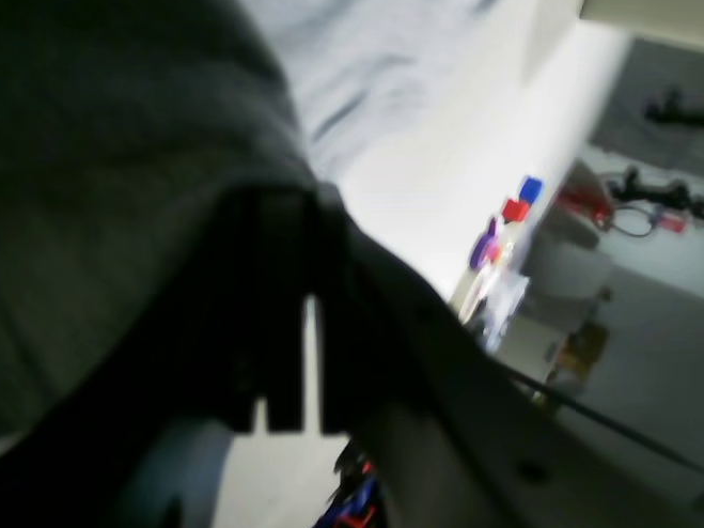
measured depth of the spot at pixel 542,276: 470 centimeters
the spot at pixel 675,351 distance from lens: 442 centimeters
the spot at pixel 350,484 depth estimate: 74 centimeters
Euclidean the spot at pixel 453,137–the spot at pixel 542,276: 440 centimeters
viewer distance to the spot at pixel 453,137: 53 centimeters
